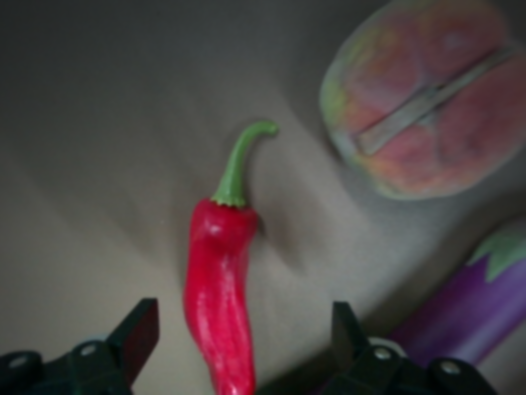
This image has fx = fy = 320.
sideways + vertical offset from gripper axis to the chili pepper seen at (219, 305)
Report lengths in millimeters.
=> 13 millimeters to the left and 10 millimeters up
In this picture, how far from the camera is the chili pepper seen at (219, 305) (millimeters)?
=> about 159 millimeters
